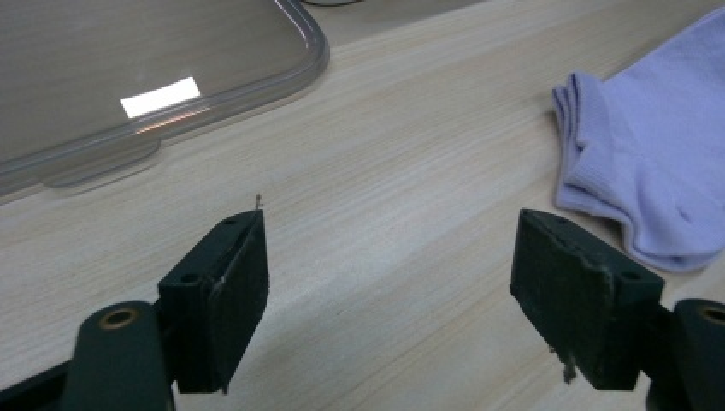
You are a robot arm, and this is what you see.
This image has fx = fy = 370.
- 140 mm: is the lilac sock at x=642, y=161 farther than that from the camera? (Y/N)
- Y.
- How far do you reckon the surface at x=305, y=76 is from the lilac sock at x=642, y=161? Answer in mm.
- 172 mm.
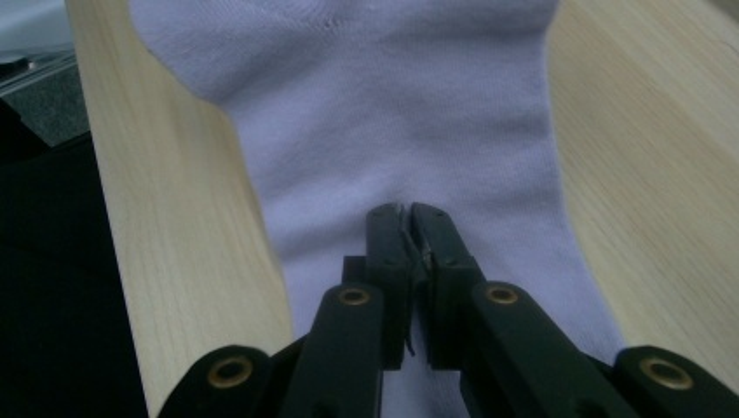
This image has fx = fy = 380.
- 230 mm: is the sock at x=393, y=105 farther than that from the camera? (Y/N)
- N.
- How far do you reckon the surface at x=391, y=246 is from the sock at x=393, y=105? Answer in mm.
- 62 mm.
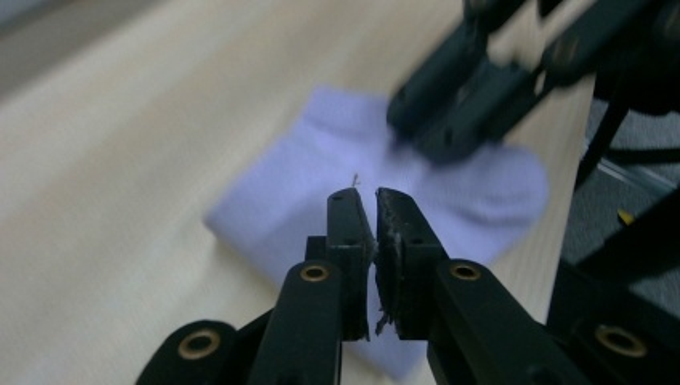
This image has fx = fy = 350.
- 30 mm: is the surface at x=305, y=363 farther than that from the camera? (Y/N)
- Y.
- How far do you reckon the surface at x=305, y=363 is from the cloth at x=297, y=185? Answer in mm.
- 89 mm.
